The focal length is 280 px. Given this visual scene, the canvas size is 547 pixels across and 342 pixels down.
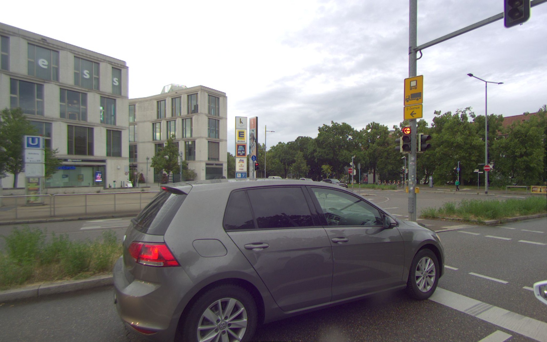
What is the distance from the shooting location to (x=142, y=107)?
55759 mm

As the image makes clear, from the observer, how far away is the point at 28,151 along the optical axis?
15639 mm

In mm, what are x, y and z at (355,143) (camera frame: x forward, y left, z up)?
(63012, -17975, 6365)

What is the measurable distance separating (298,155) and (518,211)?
1907 inches

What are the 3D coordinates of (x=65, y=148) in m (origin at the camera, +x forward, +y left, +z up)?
(32.57, 24.36, 2.78)

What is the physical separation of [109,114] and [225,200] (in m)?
44.3

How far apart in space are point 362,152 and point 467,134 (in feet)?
59.3

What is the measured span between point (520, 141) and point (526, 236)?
46.3 metres

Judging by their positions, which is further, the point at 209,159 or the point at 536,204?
the point at 209,159

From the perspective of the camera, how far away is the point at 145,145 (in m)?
55.5

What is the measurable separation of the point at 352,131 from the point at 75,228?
59.4 metres

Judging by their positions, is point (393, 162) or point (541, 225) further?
point (393, 162)

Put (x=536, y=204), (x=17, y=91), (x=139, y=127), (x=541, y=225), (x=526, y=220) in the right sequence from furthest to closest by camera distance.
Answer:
1. (x=139, y=127)
2. (x=17, y=91)
3. (x=536, y=204)
4. (x=526, y=220)
5. (x=541, y=225)

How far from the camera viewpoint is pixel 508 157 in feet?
139

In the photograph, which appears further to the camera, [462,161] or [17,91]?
[462,161]

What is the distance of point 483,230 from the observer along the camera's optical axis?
8114mm

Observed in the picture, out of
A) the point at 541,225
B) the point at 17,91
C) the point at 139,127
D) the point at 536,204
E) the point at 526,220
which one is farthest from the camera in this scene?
the point at 139,127

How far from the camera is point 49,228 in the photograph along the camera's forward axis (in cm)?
908

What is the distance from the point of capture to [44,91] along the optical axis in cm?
3092

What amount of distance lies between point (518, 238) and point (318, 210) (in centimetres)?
631

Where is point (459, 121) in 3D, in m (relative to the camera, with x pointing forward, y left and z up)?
(48.09, -31.49, 8.52)

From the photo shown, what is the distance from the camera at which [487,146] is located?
5034 centimetres

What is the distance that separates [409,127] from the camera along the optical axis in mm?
55811
